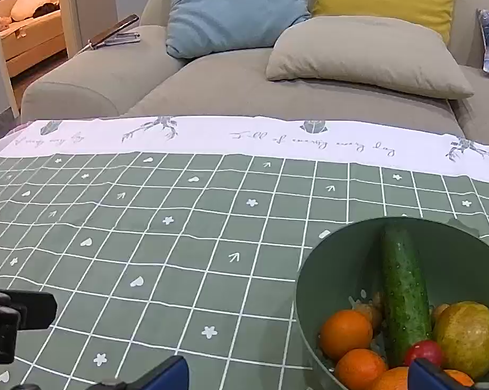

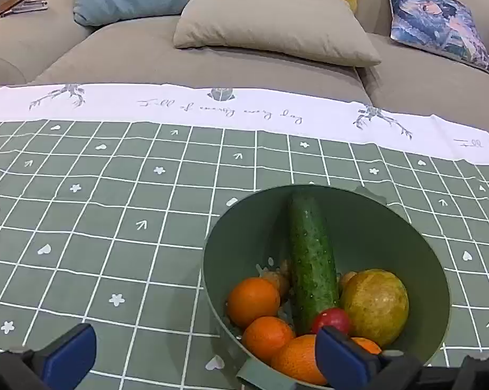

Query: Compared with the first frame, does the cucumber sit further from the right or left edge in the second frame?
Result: Right
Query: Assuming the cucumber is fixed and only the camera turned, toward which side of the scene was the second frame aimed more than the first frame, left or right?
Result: Right
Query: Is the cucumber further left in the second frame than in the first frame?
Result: Yes
